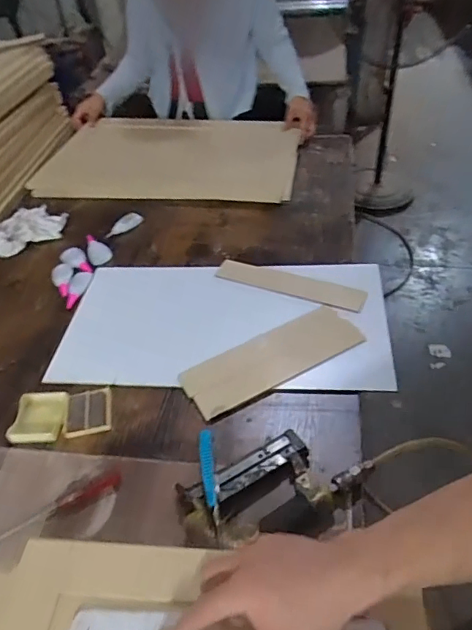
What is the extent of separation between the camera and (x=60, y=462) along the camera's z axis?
70.5cm

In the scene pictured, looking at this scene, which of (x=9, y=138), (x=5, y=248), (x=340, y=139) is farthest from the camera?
(x=340, y=139)

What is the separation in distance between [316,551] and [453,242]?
2.342m

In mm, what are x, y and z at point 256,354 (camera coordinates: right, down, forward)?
(32, 64, 781)

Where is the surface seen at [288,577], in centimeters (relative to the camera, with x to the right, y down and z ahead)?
(4.3, 21.4, 39.5)

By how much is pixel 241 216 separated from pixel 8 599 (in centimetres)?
81.6

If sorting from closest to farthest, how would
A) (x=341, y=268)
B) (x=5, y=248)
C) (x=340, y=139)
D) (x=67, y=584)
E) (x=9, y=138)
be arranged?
(x=67, y=584) < (x=341, y=268) < (x=5, y=248) < (x=9, y=138) < (x=340, y=139)

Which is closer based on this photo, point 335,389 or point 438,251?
point 335,389

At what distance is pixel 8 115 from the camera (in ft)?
4.257

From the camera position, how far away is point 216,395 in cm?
75.8

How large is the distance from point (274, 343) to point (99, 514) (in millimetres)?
357

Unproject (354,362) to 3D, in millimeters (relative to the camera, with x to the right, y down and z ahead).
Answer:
(185, 73, 753)

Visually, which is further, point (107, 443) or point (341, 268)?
point (341, 268)

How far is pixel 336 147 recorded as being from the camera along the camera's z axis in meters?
1.361

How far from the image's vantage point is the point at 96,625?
1.453 feet

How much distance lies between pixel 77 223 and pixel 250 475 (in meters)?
0.871

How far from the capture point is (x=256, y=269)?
95.0 centimetres

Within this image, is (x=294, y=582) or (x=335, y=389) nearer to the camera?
(x=294, y=582)

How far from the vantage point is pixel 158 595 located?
0.451 m

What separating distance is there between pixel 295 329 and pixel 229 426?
198 millimetres

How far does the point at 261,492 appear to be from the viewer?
604 millimetres

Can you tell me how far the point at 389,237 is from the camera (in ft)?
8.077

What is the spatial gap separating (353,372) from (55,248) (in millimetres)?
710
